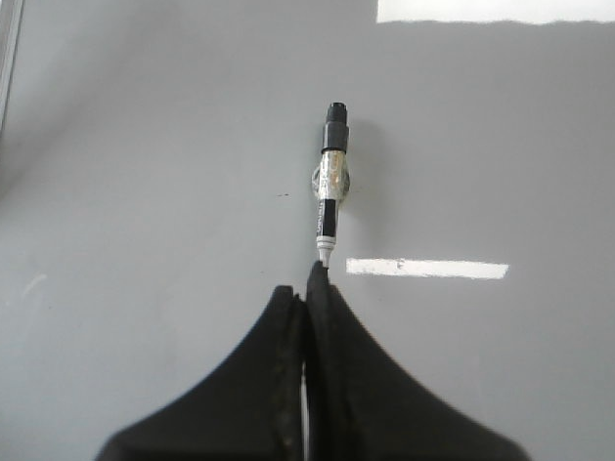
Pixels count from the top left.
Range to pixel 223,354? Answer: 14.2 in
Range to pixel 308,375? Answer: 4.4 in
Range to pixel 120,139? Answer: 15.3 in
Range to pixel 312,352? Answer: 4.2 in
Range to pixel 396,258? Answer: 14.6 in
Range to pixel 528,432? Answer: 13.8 in
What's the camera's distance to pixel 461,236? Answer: 14.7 in
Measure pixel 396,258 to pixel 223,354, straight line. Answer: 5.9 in
